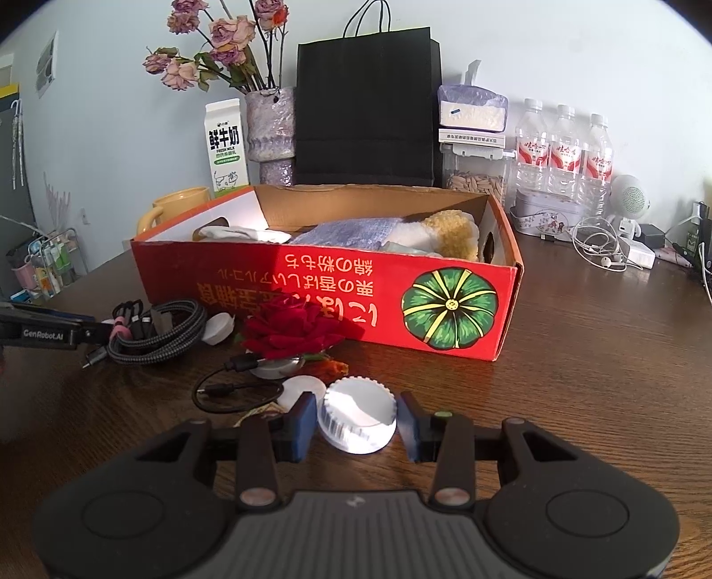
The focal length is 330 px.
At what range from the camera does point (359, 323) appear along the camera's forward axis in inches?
8.88

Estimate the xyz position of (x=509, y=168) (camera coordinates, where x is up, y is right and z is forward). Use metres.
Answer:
(0.246, 0.246, 0.454)

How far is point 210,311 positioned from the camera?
0.27 meters

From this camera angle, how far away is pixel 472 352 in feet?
0.69

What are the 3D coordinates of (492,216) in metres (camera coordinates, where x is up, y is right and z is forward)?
(0.105, 0.137, 0.302)

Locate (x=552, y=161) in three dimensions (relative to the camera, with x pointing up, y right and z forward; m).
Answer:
(0.272, 0.335, 0.445)

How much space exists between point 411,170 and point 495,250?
0.31 meters

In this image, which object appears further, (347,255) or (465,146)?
(465,146)

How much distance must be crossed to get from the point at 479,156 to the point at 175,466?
50.7 cm

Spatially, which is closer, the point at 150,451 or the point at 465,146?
the point at 150,451

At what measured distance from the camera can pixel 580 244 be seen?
38.0 cm

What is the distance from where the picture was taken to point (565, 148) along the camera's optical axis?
42.2 centimetres

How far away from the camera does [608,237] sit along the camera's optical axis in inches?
15.72

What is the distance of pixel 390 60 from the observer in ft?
1.34

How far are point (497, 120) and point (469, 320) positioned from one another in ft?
1.23

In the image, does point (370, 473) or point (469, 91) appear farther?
point (469, 91)

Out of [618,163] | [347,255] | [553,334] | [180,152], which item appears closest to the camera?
[347,255]

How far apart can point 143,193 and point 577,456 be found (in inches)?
49.96

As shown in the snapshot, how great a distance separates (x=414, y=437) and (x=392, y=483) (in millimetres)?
60

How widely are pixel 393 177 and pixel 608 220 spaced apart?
0.41 meters

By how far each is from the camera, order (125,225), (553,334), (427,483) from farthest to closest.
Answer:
(125,225)
(553,334)
(427,483)

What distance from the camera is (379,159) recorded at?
1.663 feet

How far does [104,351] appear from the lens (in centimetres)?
21.4
